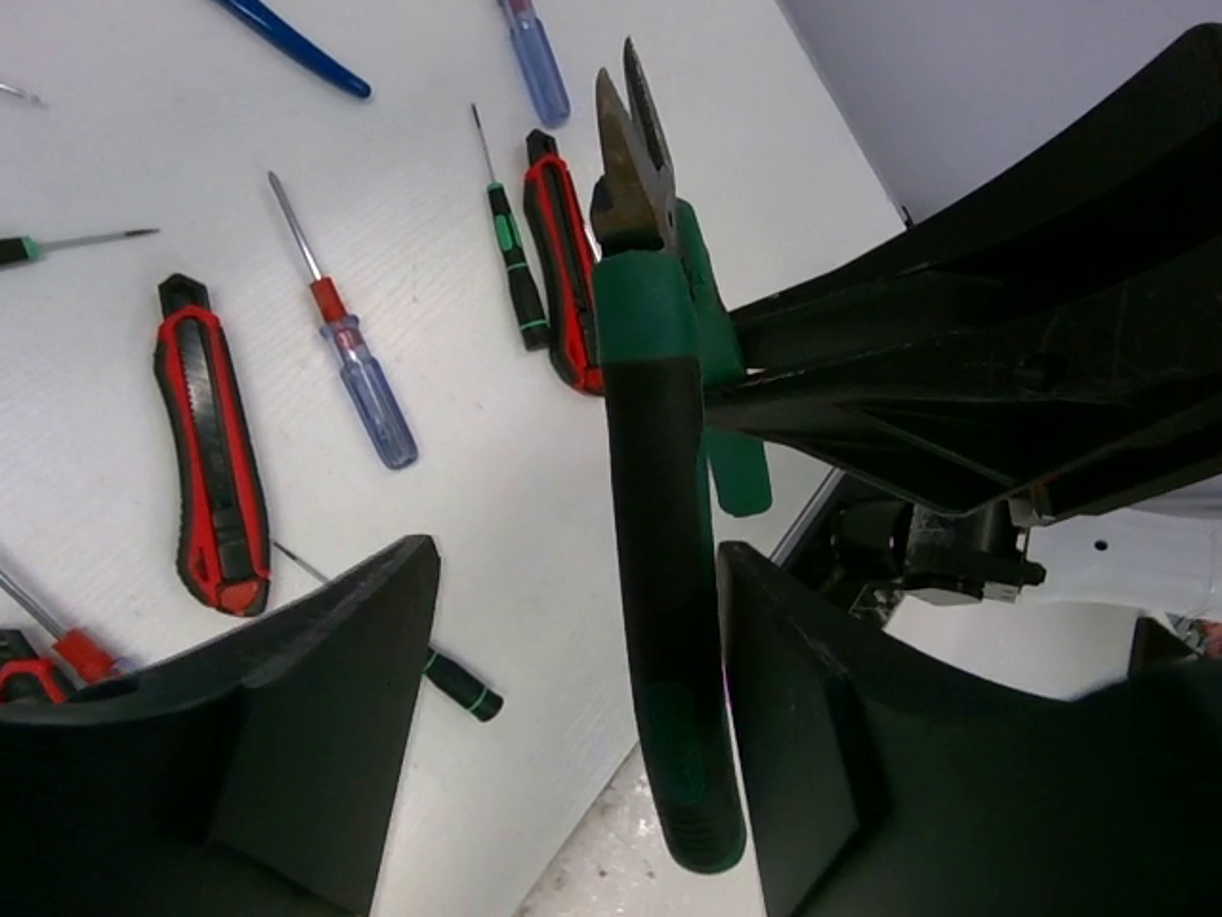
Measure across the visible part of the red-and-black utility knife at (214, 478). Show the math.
Actual span ~ 15.4 cm
Edge pixels: (192, 279), (230, 613)
Span in the image = sqrt((230 - 192)**2 + (613 - 279)**2) = 336 px
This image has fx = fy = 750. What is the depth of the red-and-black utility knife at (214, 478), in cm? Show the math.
Depth = focal length * actual span / span in the image = 750 * 15.4 / 336 = 34.4 cm
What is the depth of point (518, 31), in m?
0.434
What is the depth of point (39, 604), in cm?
31.4
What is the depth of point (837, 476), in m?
0.568
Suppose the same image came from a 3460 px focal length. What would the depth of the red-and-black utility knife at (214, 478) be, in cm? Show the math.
Depth = focal length * actual span / span in the image = 3460 * 15.4 / 336 = 158.6 cm
